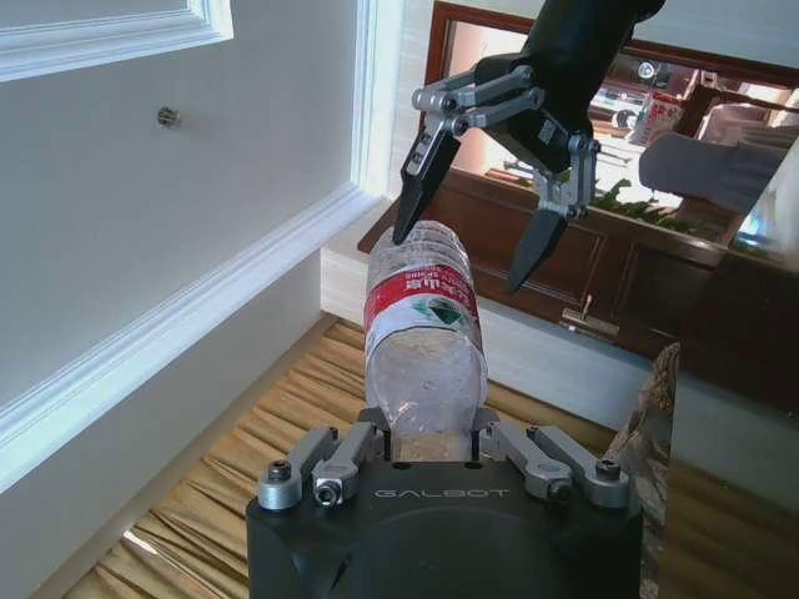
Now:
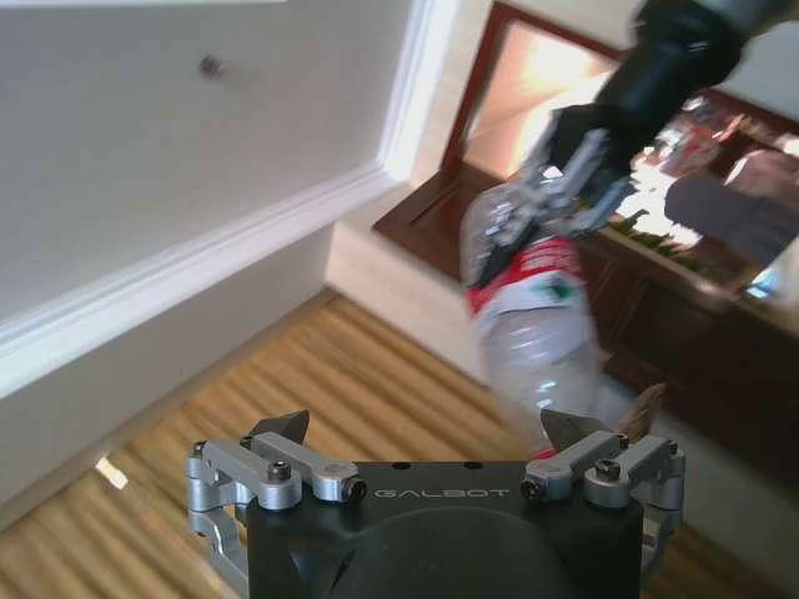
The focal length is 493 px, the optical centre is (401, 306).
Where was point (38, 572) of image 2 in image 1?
out of view
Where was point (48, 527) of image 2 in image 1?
out of view
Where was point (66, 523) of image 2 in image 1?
out of view
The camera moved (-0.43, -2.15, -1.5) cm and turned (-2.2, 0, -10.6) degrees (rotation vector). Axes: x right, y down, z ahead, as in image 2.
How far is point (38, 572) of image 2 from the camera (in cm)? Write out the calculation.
In image 1: out of view, so can't triangulate
Depth ~ 140.6 cm
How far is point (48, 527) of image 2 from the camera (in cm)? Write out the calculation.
In image 1: out of view, so can't triangulate
Depth ~ 147.6 cm
